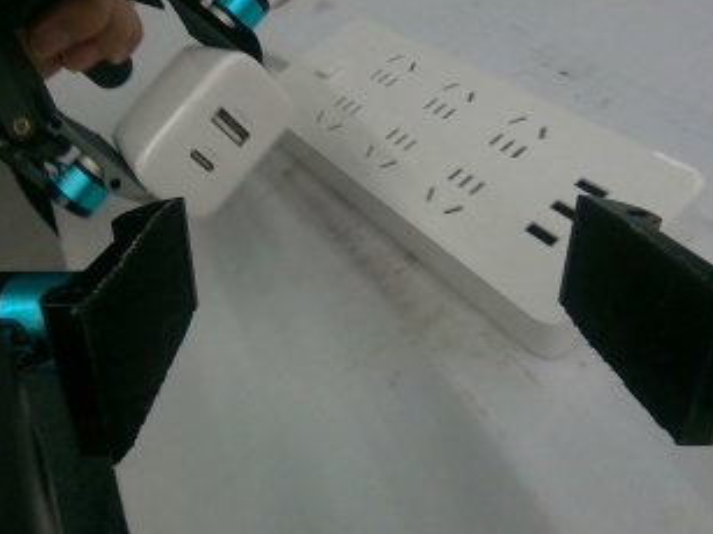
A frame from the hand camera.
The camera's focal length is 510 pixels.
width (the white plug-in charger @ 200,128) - 5.2 cm
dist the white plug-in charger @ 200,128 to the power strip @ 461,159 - 11.5 cm
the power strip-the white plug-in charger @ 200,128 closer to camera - the white plug-in charger
